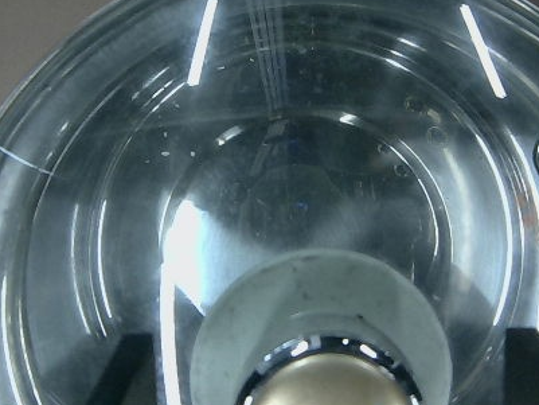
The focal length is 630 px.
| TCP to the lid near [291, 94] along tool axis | 12.5 cm |
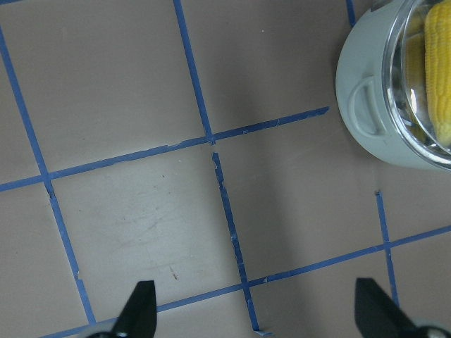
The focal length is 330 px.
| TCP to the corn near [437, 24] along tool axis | 27.2 cm |
